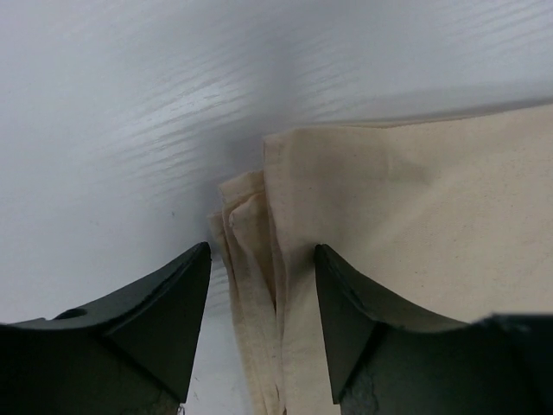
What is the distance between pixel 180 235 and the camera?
15.3 cm

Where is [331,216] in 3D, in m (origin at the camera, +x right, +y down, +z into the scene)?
(0.024, 0.002, 0.141)

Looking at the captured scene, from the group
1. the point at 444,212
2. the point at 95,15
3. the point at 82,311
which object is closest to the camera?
the point at 82,311

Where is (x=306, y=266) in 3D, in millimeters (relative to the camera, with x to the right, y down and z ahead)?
(14, 24, 147)

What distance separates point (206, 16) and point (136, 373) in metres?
0.118

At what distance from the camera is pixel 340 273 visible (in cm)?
10.5

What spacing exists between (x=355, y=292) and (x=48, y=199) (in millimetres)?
134

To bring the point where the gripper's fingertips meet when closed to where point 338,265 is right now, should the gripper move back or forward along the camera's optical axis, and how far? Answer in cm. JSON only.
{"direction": "back", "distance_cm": 3.7}

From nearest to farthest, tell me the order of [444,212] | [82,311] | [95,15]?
1. [82,311]
2. [95,15]
3. [444,212]

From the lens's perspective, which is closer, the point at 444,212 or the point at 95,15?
the point at 95,15

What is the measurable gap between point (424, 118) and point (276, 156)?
63 mm

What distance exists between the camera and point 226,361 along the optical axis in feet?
0.581

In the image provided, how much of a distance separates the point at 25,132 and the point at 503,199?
203 millimetres

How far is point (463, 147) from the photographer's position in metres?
0.136

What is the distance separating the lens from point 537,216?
15.2 centimetres

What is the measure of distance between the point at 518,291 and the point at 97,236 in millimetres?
202

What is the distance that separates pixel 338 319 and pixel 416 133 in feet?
0.266

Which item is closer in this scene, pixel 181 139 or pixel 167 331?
pixel 167 331

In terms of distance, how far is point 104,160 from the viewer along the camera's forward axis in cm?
14.1

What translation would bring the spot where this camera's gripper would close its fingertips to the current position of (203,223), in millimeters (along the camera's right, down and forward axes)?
(-27, -12, 2)

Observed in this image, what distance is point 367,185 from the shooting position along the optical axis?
0.138 metres

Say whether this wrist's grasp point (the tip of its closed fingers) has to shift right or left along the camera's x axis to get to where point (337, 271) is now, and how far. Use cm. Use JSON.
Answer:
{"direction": "right", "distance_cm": 2.5}

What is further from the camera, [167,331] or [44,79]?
[44,79]

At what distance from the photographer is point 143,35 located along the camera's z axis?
12.5cm

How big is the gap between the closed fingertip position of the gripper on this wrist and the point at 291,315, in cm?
3.3

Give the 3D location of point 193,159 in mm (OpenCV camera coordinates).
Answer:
(-34, -22, 141)

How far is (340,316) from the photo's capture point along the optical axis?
3.67 inches
